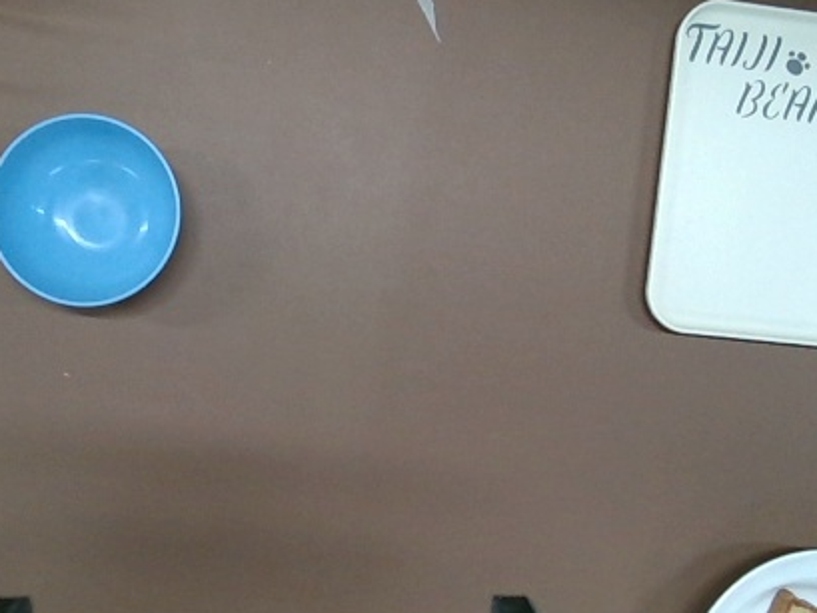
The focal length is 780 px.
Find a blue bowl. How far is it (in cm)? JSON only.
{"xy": [82, 192], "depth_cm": 57.3}
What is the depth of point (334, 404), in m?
0.608
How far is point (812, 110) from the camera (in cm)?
61.5
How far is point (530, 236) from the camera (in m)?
0.610
